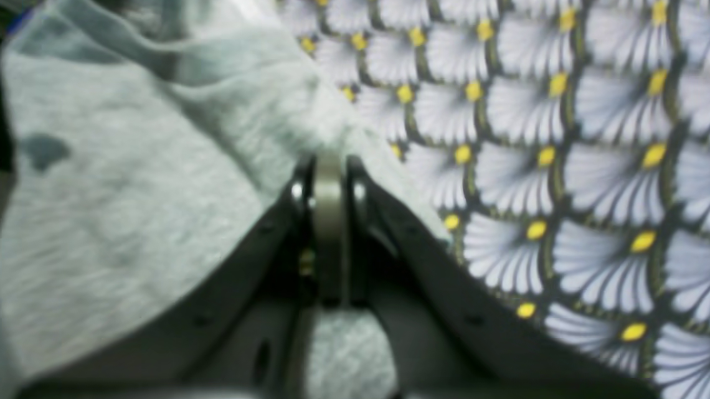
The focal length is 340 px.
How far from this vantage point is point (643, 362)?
0.346 ft

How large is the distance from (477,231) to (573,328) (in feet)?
0.141

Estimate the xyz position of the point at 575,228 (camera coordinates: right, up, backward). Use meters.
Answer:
(0.076, -0.010, -0.120)

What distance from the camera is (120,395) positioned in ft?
0.120

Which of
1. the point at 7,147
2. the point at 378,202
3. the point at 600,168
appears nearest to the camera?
the point at 378,202

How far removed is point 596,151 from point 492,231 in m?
0.045

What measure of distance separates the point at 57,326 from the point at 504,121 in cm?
18.2

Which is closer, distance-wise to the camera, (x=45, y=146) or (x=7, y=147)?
(x=45, y=146)

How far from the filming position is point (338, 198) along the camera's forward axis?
3.77 inches

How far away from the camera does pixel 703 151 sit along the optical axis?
0.367 feet

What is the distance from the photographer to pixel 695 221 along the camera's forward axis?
0.108m

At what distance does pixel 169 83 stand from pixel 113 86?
2.5cm

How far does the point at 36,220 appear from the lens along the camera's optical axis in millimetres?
132

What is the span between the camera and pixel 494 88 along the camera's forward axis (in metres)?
0.140

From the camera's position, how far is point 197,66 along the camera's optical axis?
15.2cm

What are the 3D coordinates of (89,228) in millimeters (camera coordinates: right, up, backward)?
(-104, -12, -129)

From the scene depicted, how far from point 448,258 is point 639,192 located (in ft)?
0.277

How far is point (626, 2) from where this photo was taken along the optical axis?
0.422 feet

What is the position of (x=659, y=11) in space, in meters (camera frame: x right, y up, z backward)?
(0.108, 0.067, -0.124)

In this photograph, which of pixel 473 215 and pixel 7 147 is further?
pixel 7 147

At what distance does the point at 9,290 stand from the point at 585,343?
205 millimetres

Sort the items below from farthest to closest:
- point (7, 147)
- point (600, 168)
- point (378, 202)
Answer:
point (7, 147)
point (600, 168)
point (378, 202)

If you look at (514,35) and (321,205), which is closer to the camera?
(321,205)
